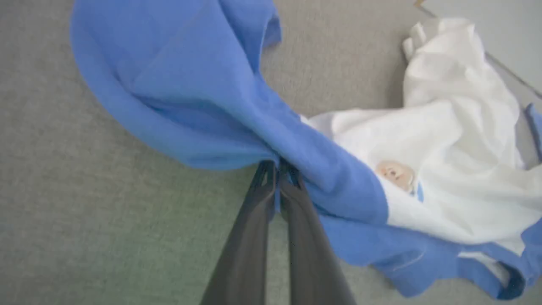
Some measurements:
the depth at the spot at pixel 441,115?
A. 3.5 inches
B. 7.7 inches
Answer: B.
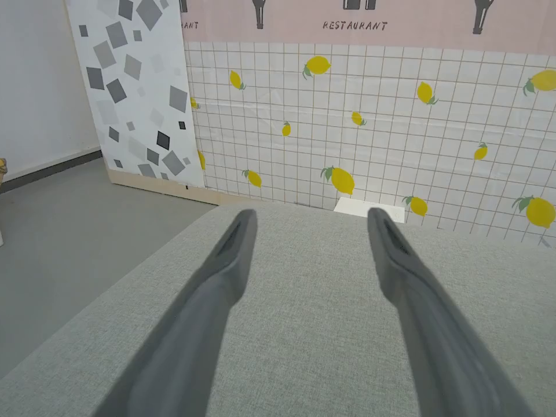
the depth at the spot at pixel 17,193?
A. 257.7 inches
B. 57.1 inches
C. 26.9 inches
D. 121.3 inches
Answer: B.
